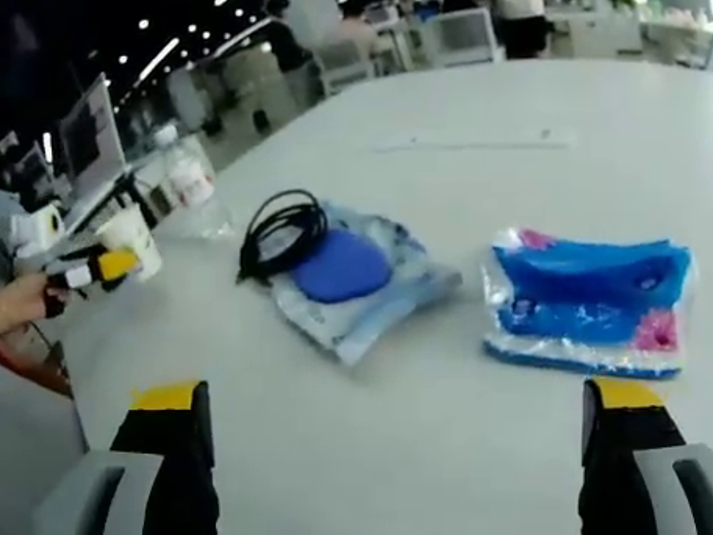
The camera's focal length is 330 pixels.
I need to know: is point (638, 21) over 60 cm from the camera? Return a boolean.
true
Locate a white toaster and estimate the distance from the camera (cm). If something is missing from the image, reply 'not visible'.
not visible
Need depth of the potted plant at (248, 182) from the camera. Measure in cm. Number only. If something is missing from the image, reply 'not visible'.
not visible
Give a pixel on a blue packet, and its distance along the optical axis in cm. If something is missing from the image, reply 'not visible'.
(590, 305), 16.6 cm
